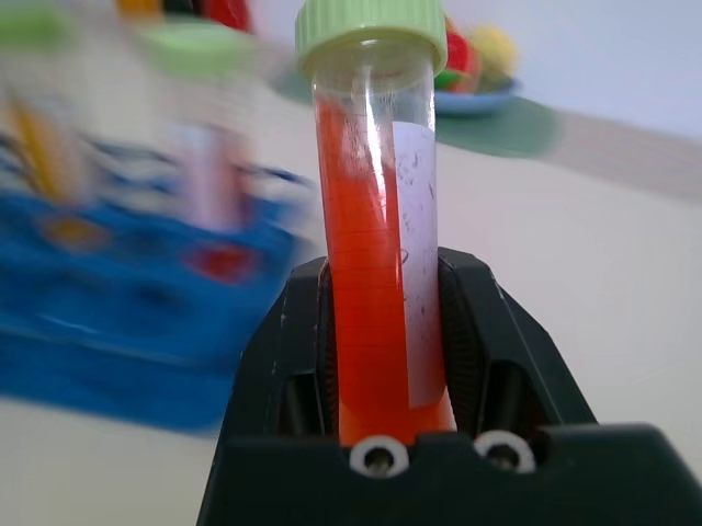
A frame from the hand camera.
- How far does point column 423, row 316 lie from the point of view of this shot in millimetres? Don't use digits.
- Eighty-eight millimetres.
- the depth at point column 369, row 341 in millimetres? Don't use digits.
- Eighty-seven millimetres.
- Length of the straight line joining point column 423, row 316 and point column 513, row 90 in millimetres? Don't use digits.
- Five hundred thirty-four millimetres.
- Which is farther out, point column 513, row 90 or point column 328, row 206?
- Point column 513, row 90.
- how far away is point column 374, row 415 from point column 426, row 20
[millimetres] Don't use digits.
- Seventy-seven millimetres.
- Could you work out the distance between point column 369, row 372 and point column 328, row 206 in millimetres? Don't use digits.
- Thirty-five millimetres.
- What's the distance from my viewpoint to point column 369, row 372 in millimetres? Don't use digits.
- Eighty-eight millimetres.
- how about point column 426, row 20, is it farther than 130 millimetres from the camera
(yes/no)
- No.
